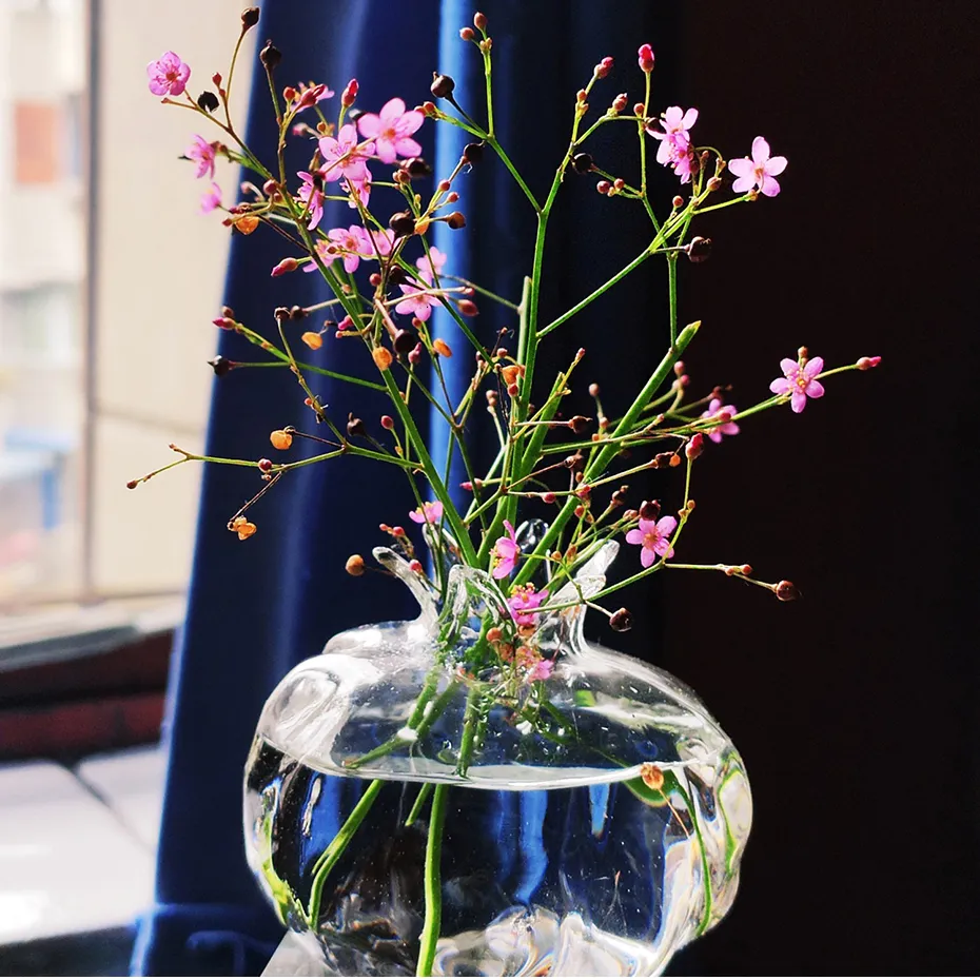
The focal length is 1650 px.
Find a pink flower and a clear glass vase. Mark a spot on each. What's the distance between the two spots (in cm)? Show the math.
Pink flower: pixel (392, 131), depth ≈ 30.6 cm
Clear glass vase: pixel (489, 800), depth ≈ 31.9 cm
Gap in the image plane ≈ 12.8 cm
Depth gap = 31.9 − 30.6 = 1.3 cm
Total distance = √(gap in the image plane² + depth gap²) = √(12.8² + 1.3²) = 12.9 cm
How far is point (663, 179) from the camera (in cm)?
41.4
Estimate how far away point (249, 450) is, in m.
0.421
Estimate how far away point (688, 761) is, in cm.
32.9
